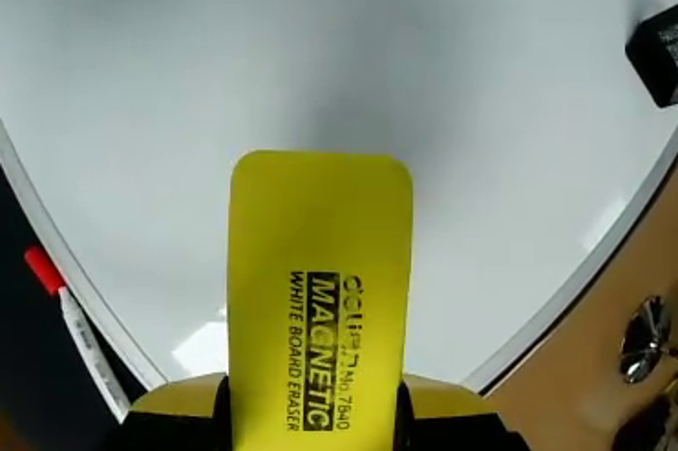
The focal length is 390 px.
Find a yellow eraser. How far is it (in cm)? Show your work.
Location: (322, 221)
Edges: (229, 332), (402, 332)
Size in pixels = 402 − 229 = 173 px
True size ≈ 4.2 cm
Distance from the camera = focal length × true size / size in pixels = 390 × 4.2 / 173 = 9.5 cm
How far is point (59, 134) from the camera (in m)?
0.23
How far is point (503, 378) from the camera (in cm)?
25.1
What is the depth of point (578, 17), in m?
0.24
